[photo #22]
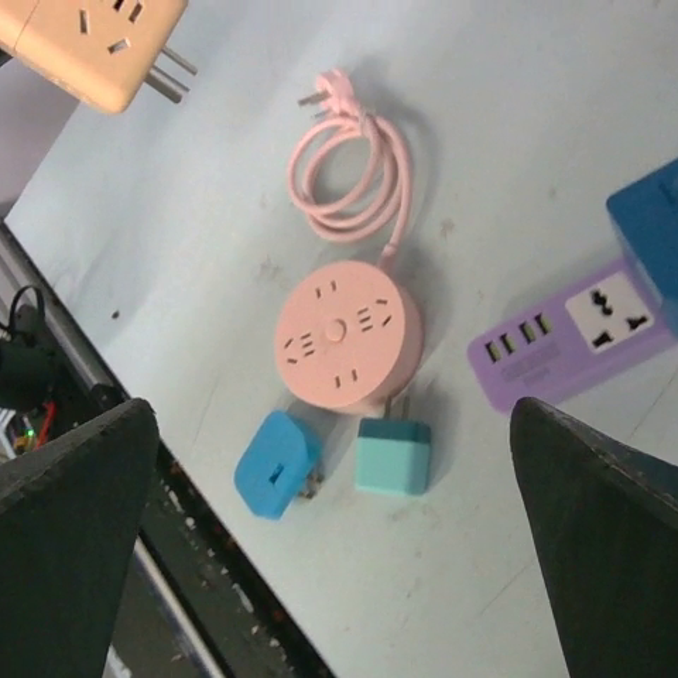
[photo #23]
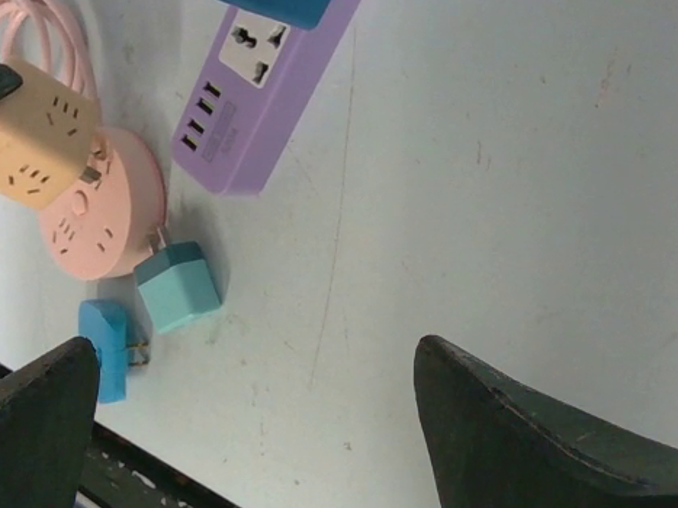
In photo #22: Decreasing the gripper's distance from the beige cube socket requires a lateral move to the left.
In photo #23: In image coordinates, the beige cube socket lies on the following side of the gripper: left.
